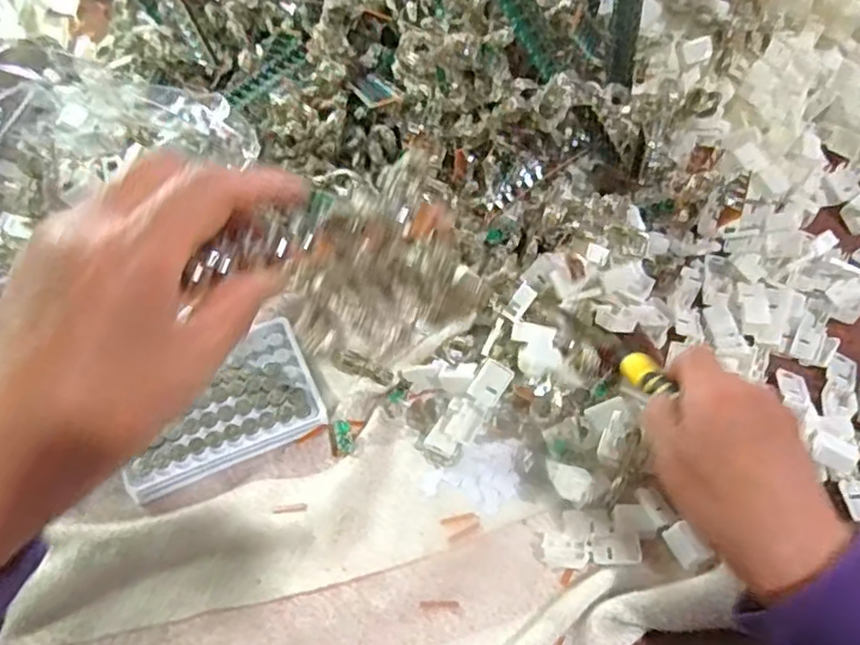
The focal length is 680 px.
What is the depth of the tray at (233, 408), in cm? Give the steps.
Edge pixels: (123, 481), (320, 391)
True size ≈ 14.4 cm
Size in the image = √((320 − 123)² + (481 − 391)²) = 217 px
Distance from the camera = focal length × true size / size in the image = 680 × 14.4 / 217 = 45.1 cm
